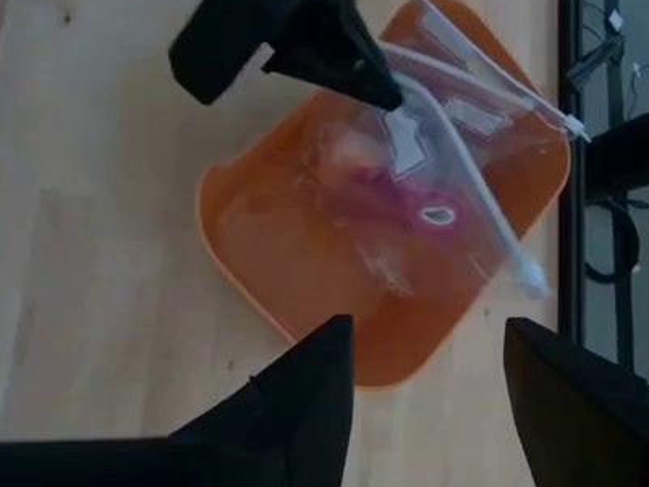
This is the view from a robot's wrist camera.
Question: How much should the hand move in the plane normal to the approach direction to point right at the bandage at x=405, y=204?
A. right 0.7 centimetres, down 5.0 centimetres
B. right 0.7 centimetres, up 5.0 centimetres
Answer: A

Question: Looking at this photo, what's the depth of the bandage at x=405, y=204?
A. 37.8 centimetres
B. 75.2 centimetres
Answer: A

